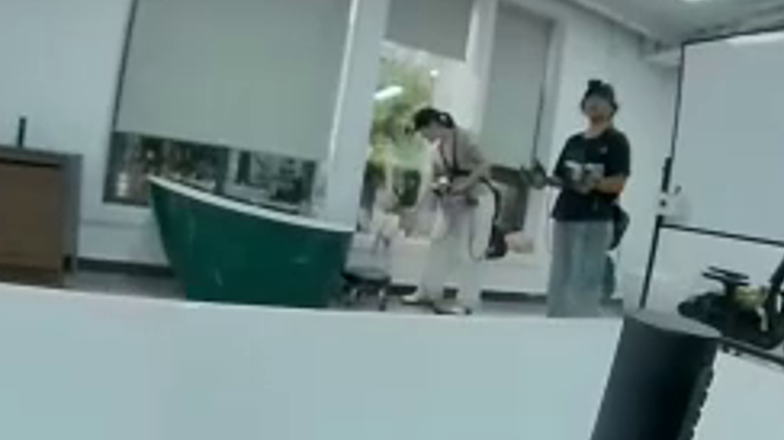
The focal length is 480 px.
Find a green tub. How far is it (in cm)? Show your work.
Location: (226, 248)
Endpoints: (162, 236), (343, 282)
Size in the image = sqrt((343 - 162)^2 + (282 - 236)^2) = 187 px
Physical size ≈ 104.6 cm
Depth = focal length * physical size / size in the image = 480 * 104.6 / 187 = 268.5 cm
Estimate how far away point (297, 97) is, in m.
3.345
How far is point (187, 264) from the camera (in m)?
2.534
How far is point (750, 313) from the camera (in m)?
1.976
